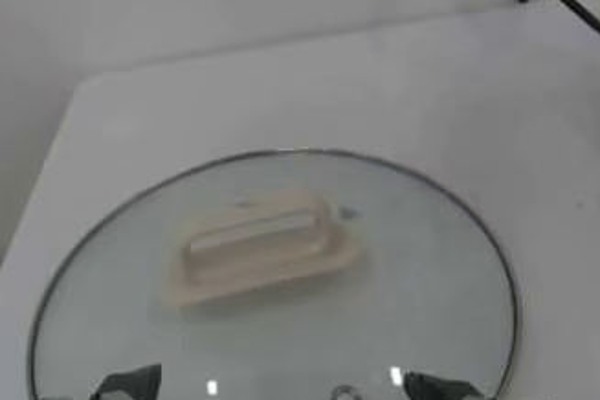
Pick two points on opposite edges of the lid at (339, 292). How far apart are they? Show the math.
Real span ≈ 28.5 cm
Edges: (46, 292), (516, 292)
Apparent span = 516 - 46 = 470 px
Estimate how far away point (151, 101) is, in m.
0.557
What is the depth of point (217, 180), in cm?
44.2
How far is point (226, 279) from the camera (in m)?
0.325
